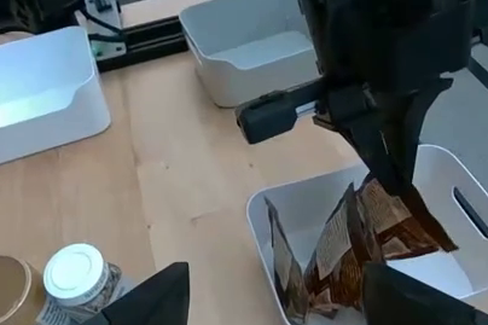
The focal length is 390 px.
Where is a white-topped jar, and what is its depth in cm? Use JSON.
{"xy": [82, 278], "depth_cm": 28.0}
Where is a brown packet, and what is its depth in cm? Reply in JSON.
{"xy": [412, 236], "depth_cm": 28.6}
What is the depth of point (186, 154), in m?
0.487
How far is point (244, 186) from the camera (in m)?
0.451
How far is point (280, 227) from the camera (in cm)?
28.0
